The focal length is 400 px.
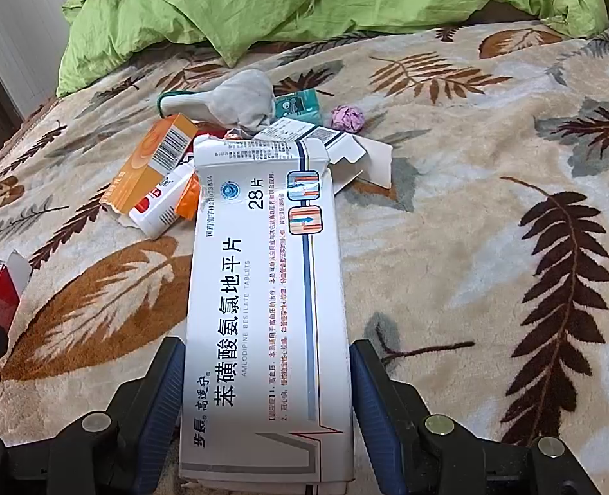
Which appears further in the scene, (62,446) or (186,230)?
(186,230)

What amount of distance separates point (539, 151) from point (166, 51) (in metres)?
0.644

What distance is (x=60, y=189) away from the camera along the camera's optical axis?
0.389 meters

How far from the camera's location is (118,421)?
77 millimetres

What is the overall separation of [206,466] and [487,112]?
13.58 inches

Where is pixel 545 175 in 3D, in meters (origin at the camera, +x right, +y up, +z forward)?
(0.174, 0.050, 0.241)

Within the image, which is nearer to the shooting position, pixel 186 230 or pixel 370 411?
pixel 370 411

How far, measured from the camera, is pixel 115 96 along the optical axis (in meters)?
0.577

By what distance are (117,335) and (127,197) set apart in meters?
0.121

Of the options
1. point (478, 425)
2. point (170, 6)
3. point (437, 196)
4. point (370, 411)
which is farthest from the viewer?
point (170, 6)

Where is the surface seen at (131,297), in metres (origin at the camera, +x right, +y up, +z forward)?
(-0.114, -0.034, 0.243)

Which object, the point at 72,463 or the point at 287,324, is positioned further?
the point at 287,324

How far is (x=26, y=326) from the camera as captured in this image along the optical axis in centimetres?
23.9

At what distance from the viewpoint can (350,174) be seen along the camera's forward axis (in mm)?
274

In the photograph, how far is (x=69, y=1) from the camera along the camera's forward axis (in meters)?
0.682

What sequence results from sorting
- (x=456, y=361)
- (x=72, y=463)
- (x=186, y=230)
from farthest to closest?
(x=186, y=230)
(x=456, y=361)
(x=72, y=463)

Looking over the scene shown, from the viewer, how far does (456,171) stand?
0.877ft

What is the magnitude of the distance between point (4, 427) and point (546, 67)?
0.599m

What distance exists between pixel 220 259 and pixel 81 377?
5.65 inches

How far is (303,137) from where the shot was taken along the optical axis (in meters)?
0.286

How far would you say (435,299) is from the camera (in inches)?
7.70

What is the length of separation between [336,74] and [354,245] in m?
0.290

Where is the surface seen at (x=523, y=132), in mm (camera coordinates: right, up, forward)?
(184, 93, 282)
